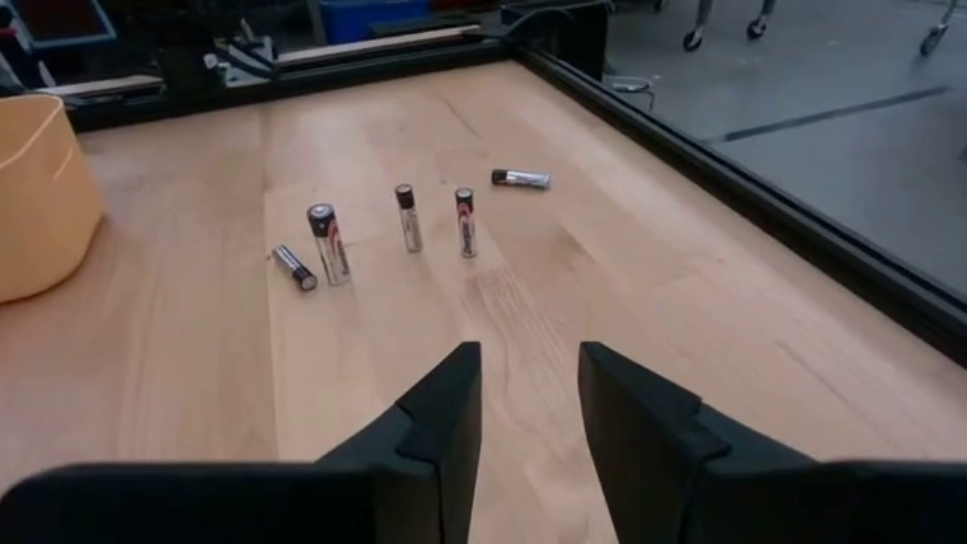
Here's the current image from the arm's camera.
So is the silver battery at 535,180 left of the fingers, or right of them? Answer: right
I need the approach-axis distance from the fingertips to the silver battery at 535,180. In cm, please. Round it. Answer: 26
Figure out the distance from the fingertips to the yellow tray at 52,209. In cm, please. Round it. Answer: 32
